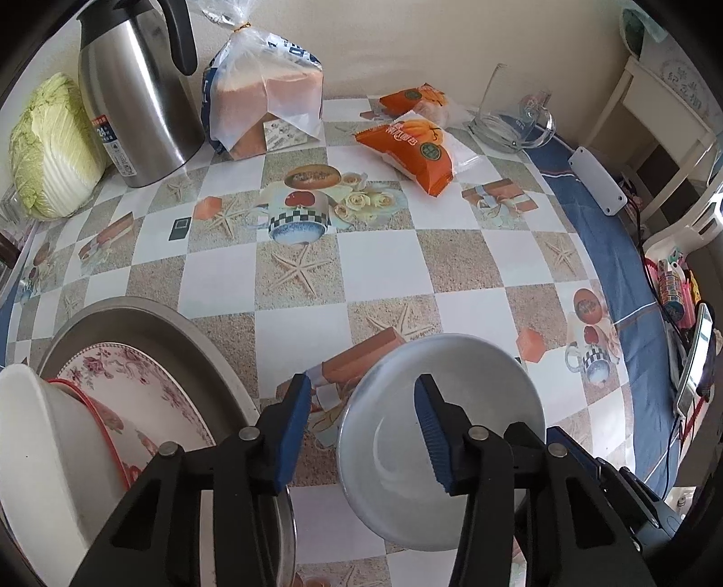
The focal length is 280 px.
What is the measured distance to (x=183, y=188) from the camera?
225 millimetres

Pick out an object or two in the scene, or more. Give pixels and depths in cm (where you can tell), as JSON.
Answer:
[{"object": "floral plate", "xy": [136, 384], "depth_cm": 12.6}, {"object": "white squarish bowl", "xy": [50, 452]}, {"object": "steel thermos", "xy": [136, 90]}, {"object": "glass mug", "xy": [515, 122]}, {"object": "white power strip", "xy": [597, 181]}, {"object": "steel basin", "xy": [149, 325], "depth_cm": 12.5}]

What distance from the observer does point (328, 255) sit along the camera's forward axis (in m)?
0.21

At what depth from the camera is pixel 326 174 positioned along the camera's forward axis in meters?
0.24

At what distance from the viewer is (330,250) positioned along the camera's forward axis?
0.682ft

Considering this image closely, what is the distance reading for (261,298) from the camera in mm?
189

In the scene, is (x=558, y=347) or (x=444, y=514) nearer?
(x=444, y=514)

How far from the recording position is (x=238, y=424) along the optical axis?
0.11m

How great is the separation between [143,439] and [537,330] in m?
0.30

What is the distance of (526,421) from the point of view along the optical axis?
124 mm

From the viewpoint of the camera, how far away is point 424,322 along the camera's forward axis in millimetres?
192

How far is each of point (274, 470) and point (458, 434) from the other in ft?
0.19

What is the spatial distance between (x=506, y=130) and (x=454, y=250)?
0.24 m

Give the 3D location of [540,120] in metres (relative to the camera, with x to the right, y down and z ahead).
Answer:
(0.212, -0.223, 0.216)

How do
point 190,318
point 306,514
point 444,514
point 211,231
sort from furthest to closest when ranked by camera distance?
point 211,231 > point 190,318 > point 306,514 > point 444,514

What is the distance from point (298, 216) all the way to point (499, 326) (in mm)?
185

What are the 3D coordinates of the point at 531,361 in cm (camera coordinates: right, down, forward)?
(13.5, 4.1, 18.6)

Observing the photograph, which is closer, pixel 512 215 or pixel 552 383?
pixel 552 383
